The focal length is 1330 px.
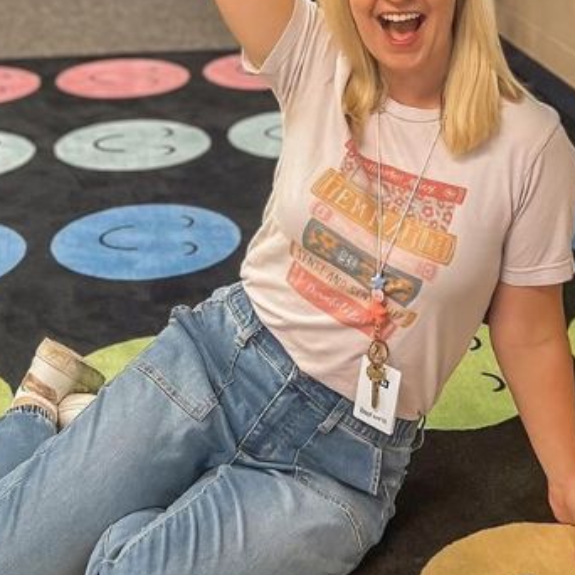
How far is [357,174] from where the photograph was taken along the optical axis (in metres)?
1.40

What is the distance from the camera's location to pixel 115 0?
14.7 feet

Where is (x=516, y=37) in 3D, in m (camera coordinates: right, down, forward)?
(0.63, -0.68, 3.58)

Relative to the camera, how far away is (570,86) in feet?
10.6

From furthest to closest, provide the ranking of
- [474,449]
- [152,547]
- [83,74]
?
[83,74] → [474,449] → [152,547]

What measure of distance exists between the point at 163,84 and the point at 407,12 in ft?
7.25

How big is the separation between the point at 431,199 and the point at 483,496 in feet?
1.61

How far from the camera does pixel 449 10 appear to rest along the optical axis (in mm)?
1324

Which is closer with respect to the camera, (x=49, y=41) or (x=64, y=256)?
(x=64, y=256)

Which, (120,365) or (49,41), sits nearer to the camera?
(120,365)

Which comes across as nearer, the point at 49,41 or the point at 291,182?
the point at 291,182

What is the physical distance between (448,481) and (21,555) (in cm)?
58

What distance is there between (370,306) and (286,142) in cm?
21

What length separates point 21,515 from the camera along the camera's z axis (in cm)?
143

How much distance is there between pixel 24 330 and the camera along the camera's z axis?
210 cm

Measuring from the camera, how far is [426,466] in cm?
176

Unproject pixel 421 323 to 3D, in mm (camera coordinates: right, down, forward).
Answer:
(139, 37, 1395)

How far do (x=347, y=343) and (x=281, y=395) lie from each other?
0.31ft

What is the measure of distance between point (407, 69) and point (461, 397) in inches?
27.5

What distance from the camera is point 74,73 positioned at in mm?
3565

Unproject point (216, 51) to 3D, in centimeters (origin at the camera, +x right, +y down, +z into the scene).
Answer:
(-21, -68, 379)

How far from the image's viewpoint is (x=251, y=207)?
2.61 m

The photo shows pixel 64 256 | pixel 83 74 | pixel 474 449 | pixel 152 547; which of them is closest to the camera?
pixel 152 547
